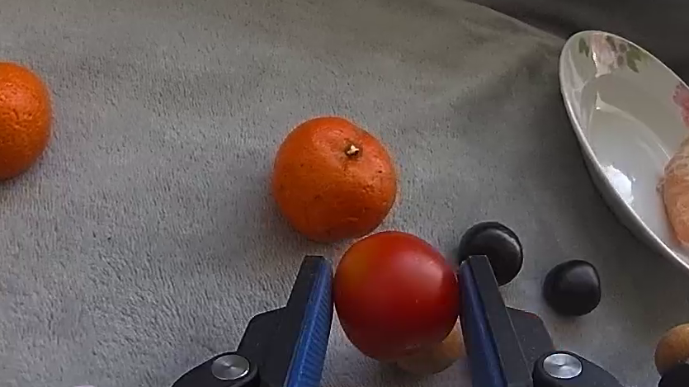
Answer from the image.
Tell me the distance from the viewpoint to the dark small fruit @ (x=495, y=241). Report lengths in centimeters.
18 cm, roughly.

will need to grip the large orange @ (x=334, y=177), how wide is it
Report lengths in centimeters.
4 cm or so.

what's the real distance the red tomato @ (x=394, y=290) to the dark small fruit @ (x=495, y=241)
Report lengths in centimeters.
Estimated: 8 cm.

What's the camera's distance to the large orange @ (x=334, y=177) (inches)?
Approximately 6 in.

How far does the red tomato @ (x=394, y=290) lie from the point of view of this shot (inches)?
Approximately 4 in.

